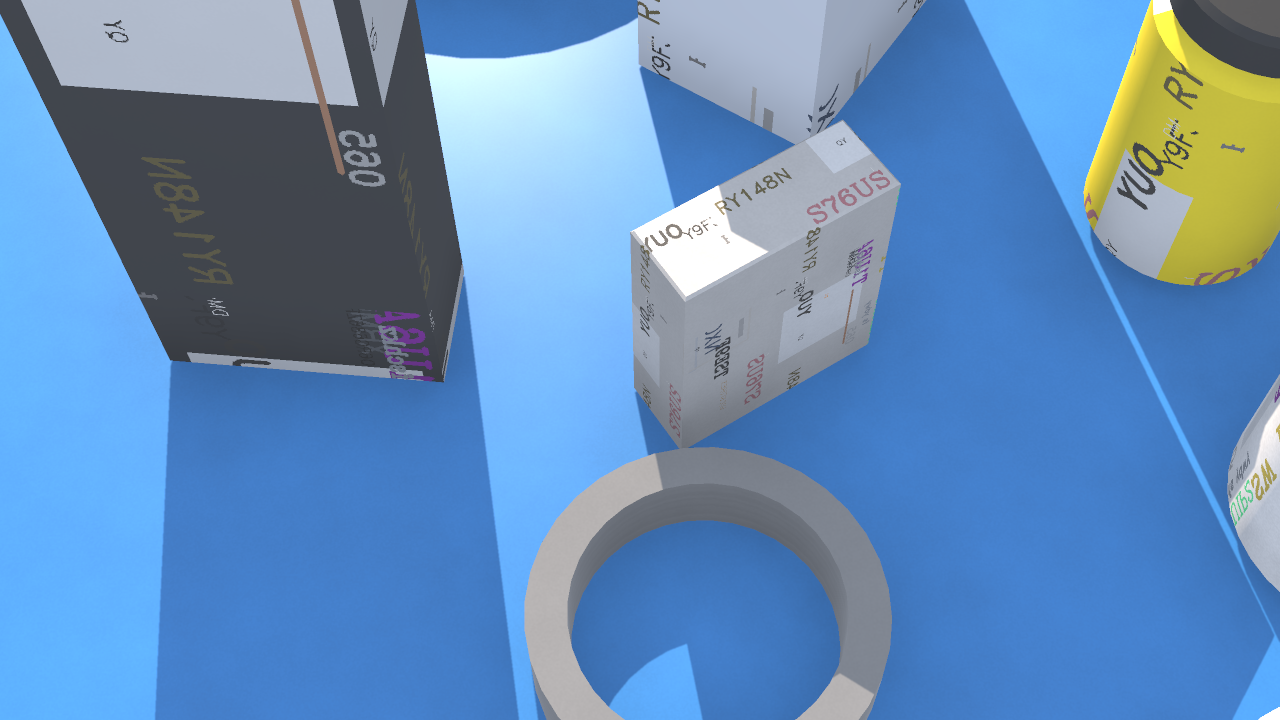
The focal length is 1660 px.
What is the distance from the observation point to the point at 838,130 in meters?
0.46

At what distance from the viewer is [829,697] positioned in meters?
0.43

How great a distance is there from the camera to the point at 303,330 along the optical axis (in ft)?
1.62

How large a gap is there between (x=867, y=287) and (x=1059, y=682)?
4.88 inches

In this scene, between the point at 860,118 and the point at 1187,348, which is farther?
the point at 860,118

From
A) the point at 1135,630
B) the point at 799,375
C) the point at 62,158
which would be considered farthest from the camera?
the point at 62,158

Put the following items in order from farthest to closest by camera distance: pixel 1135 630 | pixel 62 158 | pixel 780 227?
pixel 62 158 > pixel 1135 630 > pixel 780 227

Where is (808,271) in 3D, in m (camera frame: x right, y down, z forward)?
(0.046, -0.024, 0.455)

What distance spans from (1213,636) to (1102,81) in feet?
0.67

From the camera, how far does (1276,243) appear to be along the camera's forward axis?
53.7cm

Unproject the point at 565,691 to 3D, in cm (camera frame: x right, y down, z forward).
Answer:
(-2.0, 8.7, 43.6)

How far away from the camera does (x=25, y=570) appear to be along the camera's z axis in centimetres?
48.2

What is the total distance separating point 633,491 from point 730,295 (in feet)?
0.21

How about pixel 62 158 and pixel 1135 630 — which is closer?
pixel 1135 630

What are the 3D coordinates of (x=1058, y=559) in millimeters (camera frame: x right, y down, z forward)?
(121, 58, 480)

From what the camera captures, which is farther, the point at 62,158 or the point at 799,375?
the point at 62,158

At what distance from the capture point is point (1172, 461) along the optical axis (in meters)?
0.50

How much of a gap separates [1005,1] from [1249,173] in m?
0.15

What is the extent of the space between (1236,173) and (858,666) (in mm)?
178

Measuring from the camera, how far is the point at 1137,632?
18.44 inches

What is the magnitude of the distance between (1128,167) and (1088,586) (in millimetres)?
126

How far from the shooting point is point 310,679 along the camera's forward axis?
464mm

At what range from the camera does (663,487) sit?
467mm
